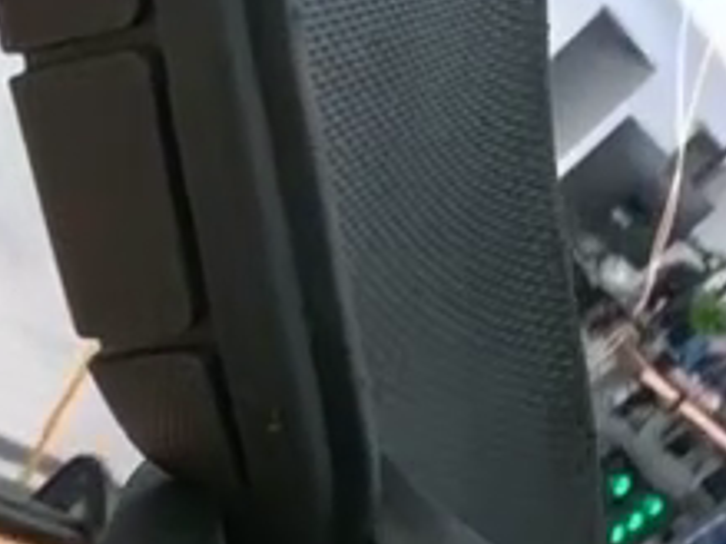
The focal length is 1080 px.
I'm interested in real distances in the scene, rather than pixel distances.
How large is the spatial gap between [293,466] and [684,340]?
4900 mm

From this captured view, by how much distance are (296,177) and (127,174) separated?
0.045ft

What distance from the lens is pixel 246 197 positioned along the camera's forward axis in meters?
0.084

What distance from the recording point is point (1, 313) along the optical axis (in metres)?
2.607

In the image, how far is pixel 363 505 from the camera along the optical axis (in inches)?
3.50

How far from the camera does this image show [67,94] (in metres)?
0.084

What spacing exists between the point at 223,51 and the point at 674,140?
4879 millimetres

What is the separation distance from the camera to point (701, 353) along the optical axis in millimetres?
4792

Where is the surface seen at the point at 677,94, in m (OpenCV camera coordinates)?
(1.299, -0.739, 4.780)

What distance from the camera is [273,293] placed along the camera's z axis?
0.086m

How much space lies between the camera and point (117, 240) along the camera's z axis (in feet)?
0.286

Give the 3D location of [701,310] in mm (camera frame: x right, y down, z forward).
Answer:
(1404, 169, 4767)

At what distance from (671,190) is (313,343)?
15.770ft

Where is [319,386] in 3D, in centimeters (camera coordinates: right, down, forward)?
(-0.4, 1.0, 8.9)

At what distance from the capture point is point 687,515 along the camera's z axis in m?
4.804

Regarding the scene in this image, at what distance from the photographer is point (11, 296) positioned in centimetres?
270.8
